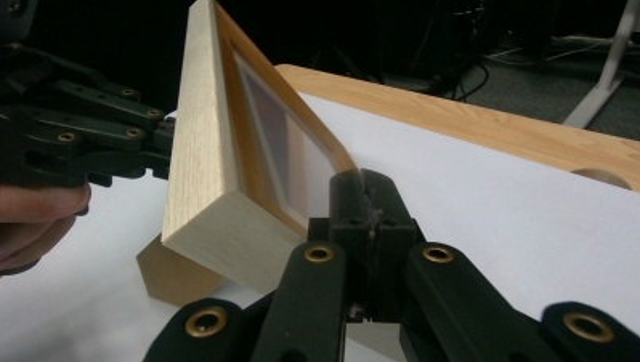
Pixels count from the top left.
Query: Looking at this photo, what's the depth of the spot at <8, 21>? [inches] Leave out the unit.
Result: 6
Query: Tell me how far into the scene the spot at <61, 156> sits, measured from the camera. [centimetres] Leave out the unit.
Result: 13
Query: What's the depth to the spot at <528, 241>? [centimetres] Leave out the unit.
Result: 26
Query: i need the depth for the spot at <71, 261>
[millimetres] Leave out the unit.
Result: 345
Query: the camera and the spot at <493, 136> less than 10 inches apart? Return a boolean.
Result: false
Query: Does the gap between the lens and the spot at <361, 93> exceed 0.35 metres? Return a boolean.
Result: true
